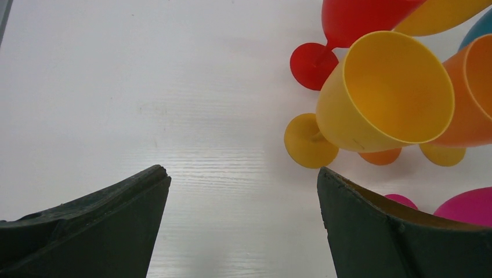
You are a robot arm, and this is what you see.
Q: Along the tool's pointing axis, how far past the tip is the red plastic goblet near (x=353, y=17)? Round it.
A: Along the gripper's pointing direction, the red plastic goblet near (x=353, y=17) lies ahead of the fingertips by 6 inches.
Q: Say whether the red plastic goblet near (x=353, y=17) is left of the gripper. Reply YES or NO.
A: NO
